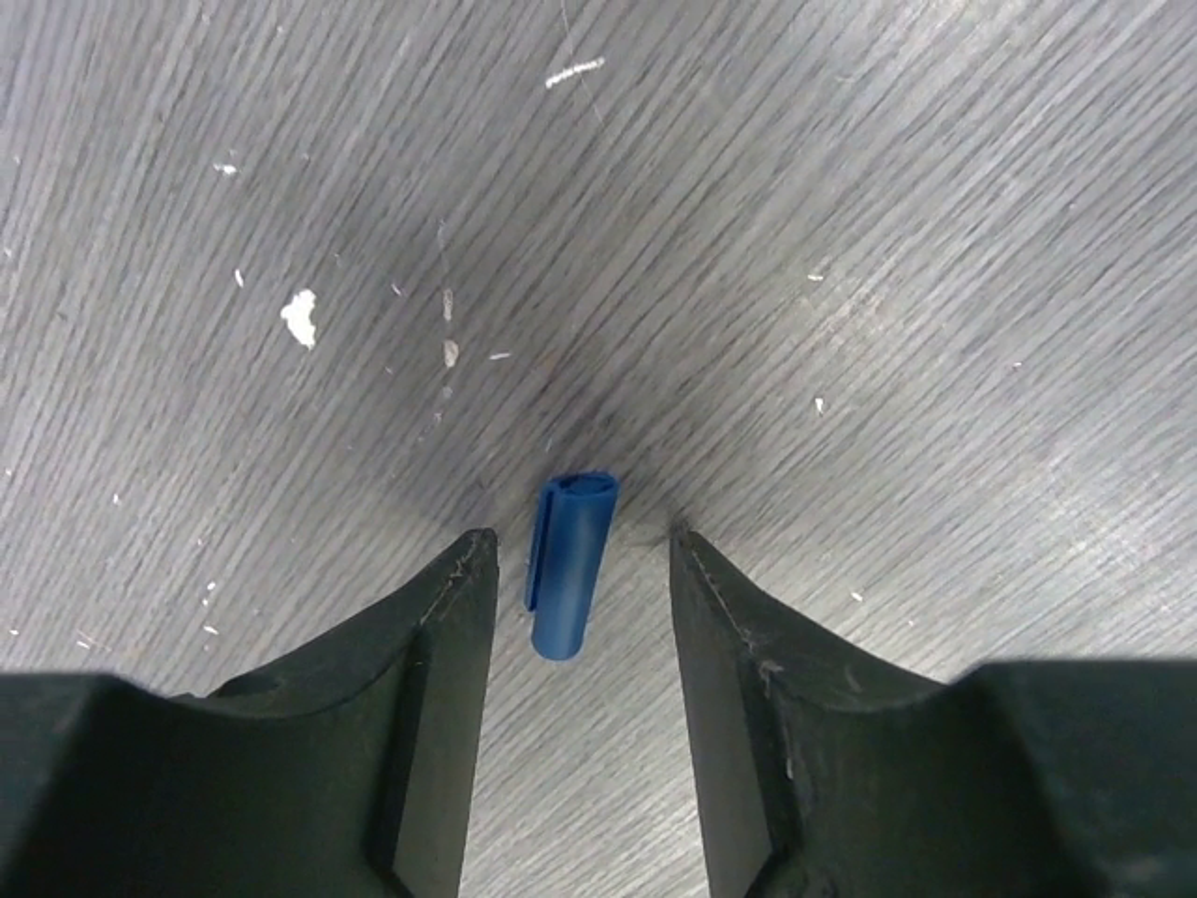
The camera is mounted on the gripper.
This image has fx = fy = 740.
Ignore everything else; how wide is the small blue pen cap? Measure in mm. 14
